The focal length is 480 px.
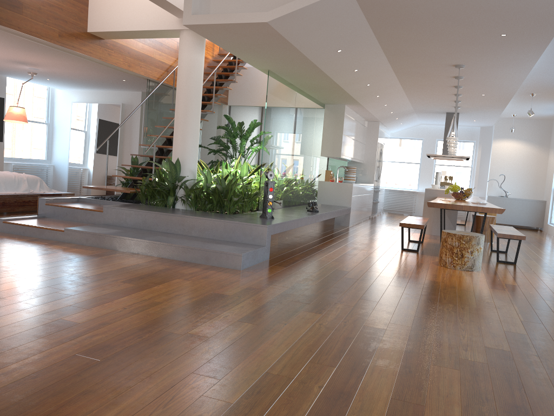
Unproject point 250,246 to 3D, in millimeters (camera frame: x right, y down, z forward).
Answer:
(-269, 390, 4911)

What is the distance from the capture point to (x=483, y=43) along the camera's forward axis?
5.32 m

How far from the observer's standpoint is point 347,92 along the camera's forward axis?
7.63 m

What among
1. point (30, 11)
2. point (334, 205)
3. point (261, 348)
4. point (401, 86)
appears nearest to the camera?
point (261, 348)

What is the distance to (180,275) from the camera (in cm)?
404

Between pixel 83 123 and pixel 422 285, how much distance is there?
852 centimetres

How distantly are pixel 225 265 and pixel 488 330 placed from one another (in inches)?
90.8

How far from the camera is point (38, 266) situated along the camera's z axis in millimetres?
3970

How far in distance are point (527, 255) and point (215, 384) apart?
625 centimetres

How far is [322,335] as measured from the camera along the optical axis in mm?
2820

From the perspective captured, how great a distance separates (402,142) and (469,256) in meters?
8.87

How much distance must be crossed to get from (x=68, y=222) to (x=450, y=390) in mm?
4873

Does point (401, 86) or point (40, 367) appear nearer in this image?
point (40, 367)

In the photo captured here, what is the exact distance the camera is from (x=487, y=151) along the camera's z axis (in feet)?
41.9

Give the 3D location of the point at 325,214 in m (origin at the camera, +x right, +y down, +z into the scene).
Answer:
(0.74, 0.09, 7.25)

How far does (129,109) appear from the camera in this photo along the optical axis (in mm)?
10061

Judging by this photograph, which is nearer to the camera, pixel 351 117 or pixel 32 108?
pixel 351 117

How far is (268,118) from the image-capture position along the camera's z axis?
6508 millimetres

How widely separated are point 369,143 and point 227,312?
29.1 feet

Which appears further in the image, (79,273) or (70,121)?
(70,121)

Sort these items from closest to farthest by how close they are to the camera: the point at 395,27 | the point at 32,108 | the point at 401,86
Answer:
the point at 395,27 < the point at 401,86 < the point at 32,108

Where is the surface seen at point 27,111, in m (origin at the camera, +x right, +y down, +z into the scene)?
(-5.31, -2.05, 10.21)

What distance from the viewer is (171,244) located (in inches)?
184
